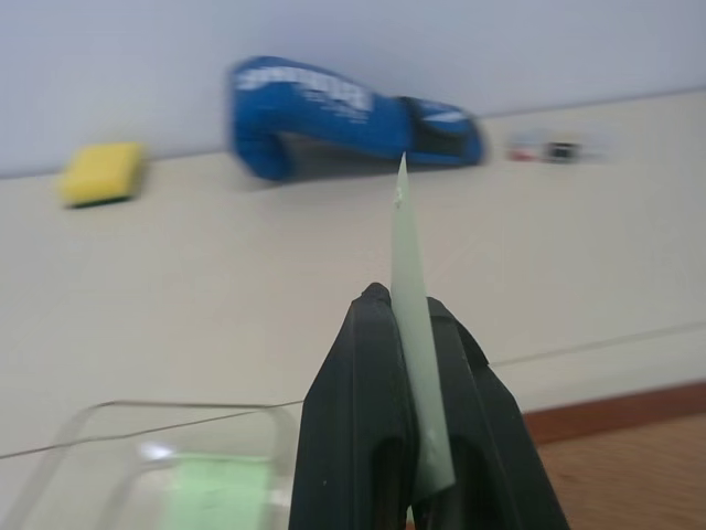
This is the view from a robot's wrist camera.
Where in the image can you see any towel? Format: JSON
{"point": null}
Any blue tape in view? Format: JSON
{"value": false}
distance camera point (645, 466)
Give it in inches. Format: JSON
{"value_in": 8.5}
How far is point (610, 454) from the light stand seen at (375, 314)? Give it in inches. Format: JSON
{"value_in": null}
